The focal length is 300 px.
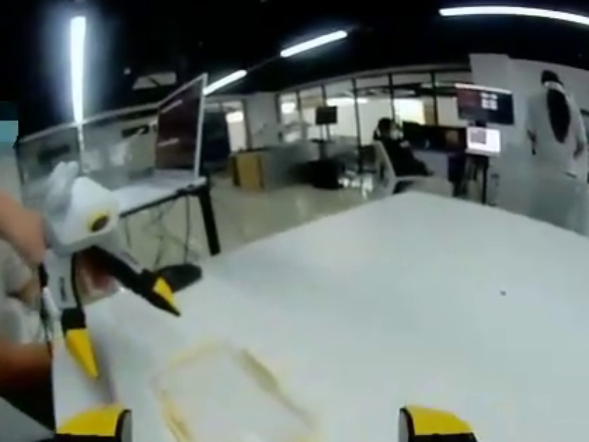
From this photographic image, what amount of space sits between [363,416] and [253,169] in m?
4.951

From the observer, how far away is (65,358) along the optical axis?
289 mm

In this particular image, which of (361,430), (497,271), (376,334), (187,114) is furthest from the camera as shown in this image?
(187,114)

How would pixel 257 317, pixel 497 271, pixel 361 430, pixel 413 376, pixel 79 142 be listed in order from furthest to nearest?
1. pixel 79 142
2. pixel 497 271
3. pixel 257 317
4. pixel 413 376
5. pixel 361 430

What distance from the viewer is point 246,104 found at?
546.7 cm

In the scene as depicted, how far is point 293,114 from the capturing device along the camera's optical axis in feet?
18.007

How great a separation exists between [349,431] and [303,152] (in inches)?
203.61

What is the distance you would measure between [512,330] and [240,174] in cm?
507.0

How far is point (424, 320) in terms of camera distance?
349mm

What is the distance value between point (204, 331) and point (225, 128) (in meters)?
5.497

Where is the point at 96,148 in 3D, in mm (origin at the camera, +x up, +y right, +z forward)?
(1473, -3461, 4365)

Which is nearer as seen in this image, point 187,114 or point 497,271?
point 497,271

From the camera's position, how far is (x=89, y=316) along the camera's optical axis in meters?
0.399

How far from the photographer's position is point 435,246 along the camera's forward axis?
0.581m

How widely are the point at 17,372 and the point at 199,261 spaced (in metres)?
0.442

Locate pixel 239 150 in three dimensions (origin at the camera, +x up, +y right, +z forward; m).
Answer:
(1.321, -0.993, 5.348)

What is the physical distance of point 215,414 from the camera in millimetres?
226

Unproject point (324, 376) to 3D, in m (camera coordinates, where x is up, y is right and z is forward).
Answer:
(-0.157, 0.034, 0.272)

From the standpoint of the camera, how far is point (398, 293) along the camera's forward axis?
1.364 ft

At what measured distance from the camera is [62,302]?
0.209 metres

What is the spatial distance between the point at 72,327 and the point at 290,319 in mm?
267

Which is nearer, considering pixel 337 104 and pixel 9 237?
pixel 9 237
